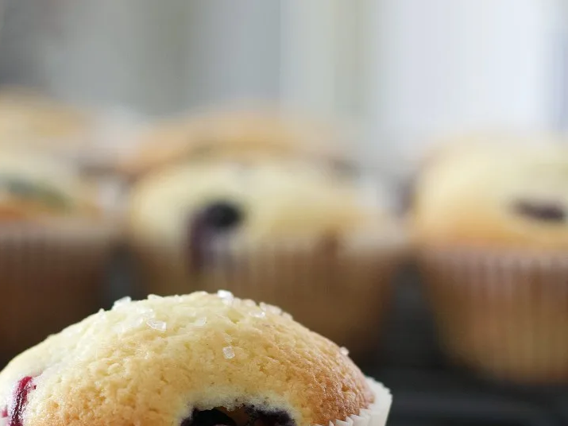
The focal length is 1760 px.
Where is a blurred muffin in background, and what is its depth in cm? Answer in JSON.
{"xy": [270, 241], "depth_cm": 49.5}
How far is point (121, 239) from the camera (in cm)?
53.9
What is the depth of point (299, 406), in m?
0.28
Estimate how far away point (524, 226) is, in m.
0.49
